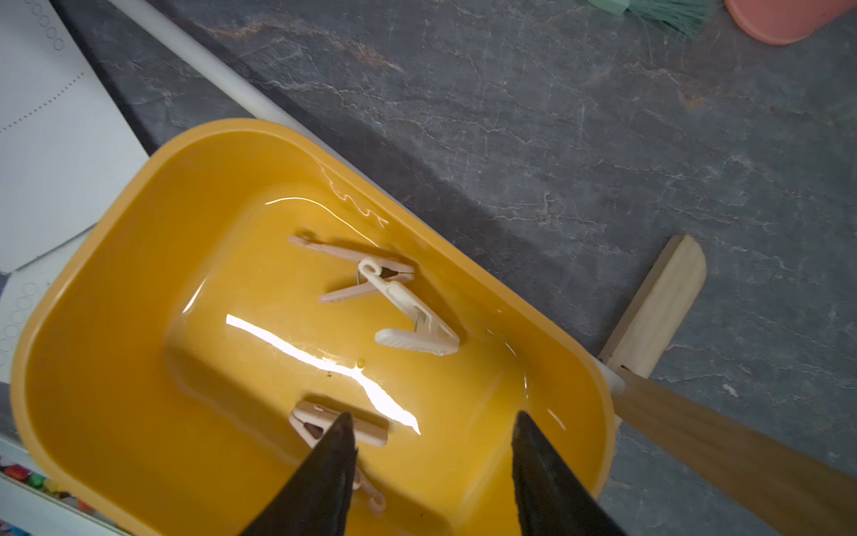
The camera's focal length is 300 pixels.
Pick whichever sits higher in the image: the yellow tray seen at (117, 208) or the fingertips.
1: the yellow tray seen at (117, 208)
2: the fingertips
1
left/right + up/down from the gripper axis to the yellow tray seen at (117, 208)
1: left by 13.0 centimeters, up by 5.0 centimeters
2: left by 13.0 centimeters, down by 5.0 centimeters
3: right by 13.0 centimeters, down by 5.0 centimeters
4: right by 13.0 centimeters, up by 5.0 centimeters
1
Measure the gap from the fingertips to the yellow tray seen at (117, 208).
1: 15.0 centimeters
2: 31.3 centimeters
1
